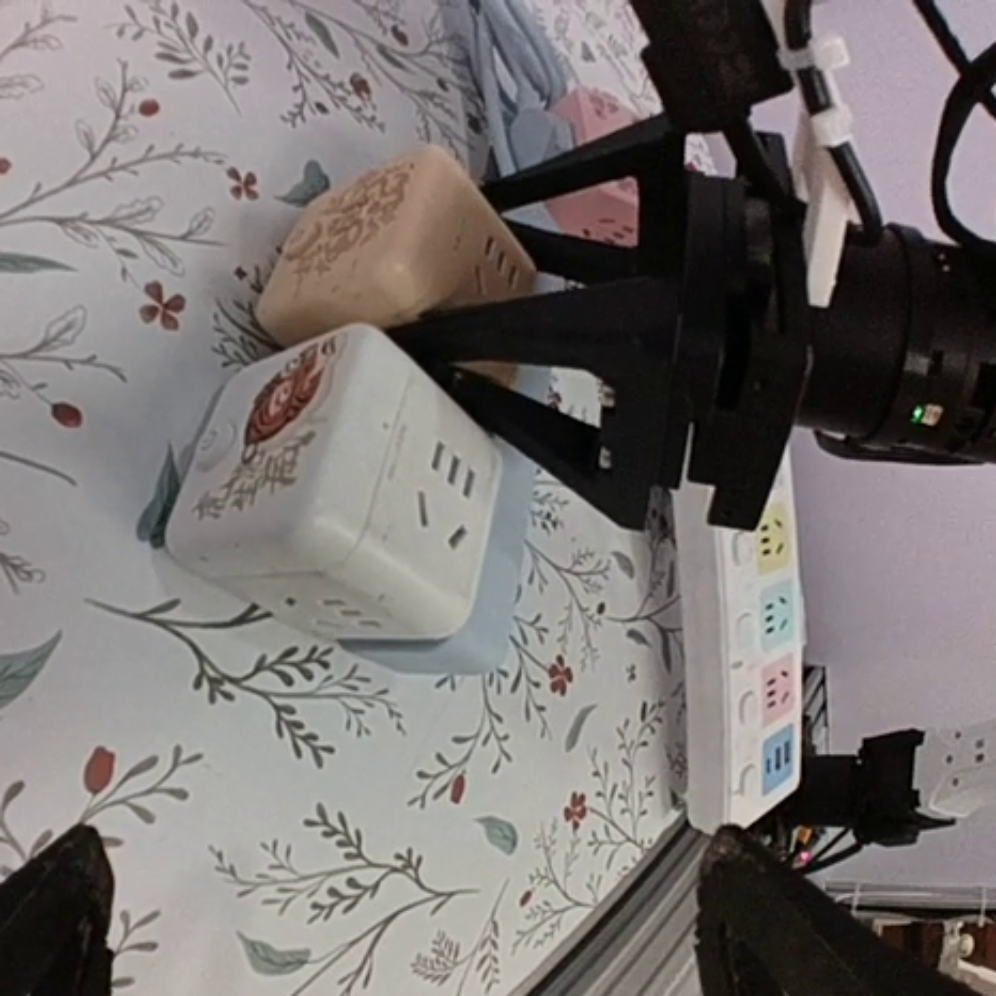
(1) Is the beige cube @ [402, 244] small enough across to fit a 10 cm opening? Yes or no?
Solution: yes
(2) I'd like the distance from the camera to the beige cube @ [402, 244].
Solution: 17.0 cm
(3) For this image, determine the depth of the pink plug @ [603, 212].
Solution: 29.2 cm
